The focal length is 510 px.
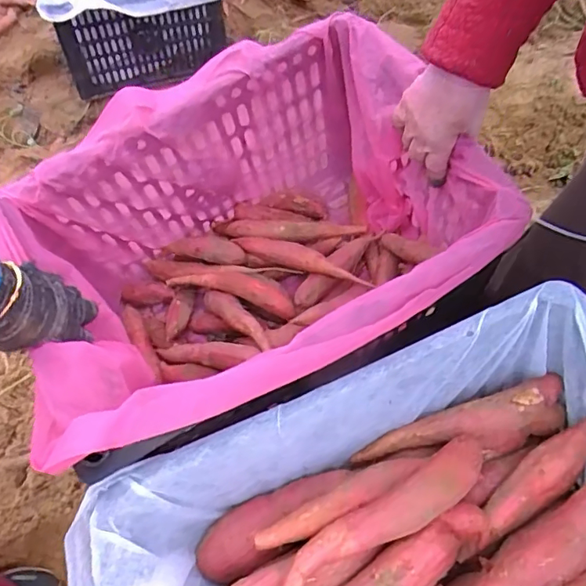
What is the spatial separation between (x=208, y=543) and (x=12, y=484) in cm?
50.8

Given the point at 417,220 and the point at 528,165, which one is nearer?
the point at 417,220

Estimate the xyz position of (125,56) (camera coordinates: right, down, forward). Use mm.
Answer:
(-483, -684, 1470)

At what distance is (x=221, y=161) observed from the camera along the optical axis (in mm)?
681

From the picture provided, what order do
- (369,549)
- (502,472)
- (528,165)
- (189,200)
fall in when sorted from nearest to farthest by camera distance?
(369,549) → (502,472) → (189,200) → (528,165)

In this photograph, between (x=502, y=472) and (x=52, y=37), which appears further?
(x=52, y=37)

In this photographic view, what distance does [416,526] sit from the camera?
1.523 feet

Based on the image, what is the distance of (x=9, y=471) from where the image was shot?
88.4 centimetres

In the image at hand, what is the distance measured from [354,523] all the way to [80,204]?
0.473 m

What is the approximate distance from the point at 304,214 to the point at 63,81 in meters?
1.176

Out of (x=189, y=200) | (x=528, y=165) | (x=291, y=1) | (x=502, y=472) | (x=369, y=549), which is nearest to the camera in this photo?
(x=369, y=549)

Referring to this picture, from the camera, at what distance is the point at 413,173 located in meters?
0.645

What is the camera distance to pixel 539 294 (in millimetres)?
485

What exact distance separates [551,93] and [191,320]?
1.528m

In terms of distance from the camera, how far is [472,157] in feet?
1.764

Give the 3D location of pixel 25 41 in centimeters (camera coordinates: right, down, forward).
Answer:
(-86.6, -81.3, 164.4)

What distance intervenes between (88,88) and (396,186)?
46.77 inches

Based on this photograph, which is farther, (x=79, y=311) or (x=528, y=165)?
(x=528, y=165)

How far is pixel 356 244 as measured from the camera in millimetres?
737

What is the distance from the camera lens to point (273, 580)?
0.472 m

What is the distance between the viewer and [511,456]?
1.776 ft

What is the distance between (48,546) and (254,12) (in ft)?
6.163

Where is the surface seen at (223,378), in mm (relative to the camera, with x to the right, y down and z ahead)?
(-63, 77, 469)
